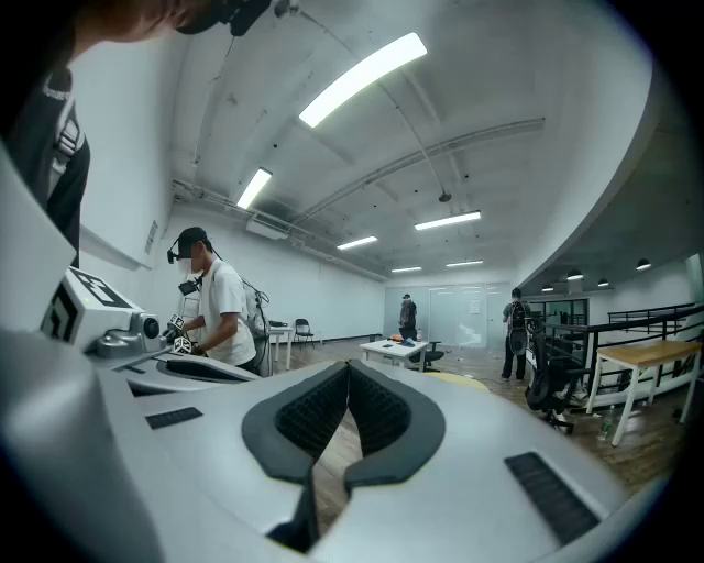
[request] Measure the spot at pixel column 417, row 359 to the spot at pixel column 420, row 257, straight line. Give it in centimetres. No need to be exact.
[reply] 478 centimetres
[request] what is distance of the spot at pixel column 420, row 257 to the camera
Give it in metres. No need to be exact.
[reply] 6.62 metres
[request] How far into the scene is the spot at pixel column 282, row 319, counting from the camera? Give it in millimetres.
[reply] 4293 millimetres
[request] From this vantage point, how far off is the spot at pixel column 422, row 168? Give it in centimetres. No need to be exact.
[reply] 252 centimetres
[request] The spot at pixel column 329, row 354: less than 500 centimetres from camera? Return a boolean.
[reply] True
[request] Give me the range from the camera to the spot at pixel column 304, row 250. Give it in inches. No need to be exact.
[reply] 180 inches
